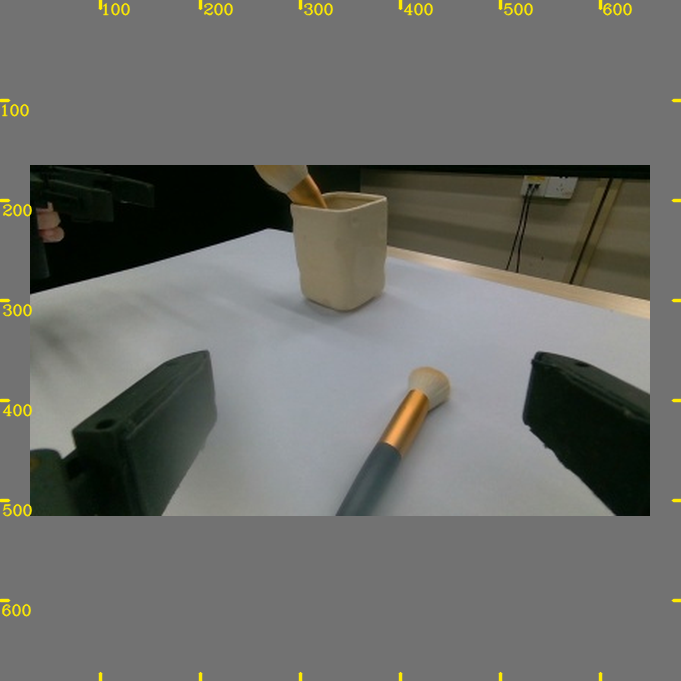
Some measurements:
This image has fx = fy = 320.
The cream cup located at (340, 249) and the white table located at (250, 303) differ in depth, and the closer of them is the cream cup.
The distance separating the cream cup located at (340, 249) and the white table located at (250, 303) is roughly 13.9 cm.
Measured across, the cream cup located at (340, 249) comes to 9.7 cm.
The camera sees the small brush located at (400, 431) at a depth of 19.0 cm.
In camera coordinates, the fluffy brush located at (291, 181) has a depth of 30.5 cm.
